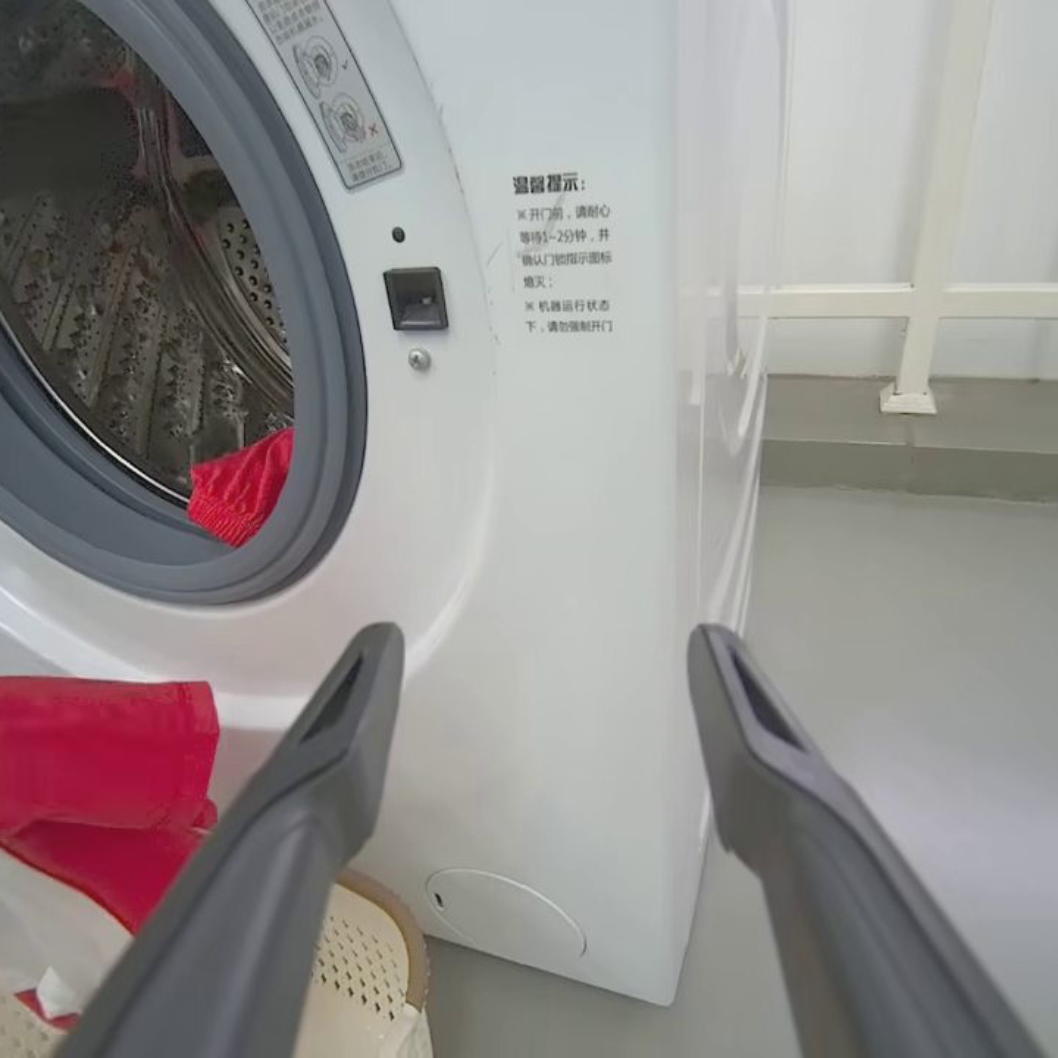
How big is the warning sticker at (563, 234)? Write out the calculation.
Physical size: about 4.6 cm
Opposite edges: (562, 171), (565, 335)
Size in pixels = sqrt((565 - 562)^2 + (335 - 171)^2) = 164 px
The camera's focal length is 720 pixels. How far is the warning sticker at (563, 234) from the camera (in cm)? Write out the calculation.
Depth = focal length * physical size / size in pixels = 720 * 4.6 / 164 = 20.2 cm
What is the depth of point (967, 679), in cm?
66.5
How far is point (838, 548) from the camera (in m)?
0.859
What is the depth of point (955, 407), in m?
0.981
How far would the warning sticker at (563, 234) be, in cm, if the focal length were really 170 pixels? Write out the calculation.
Depth = focal length * physical size / size in pixels = 170 * 4.6 / 164 = 4.8 cm
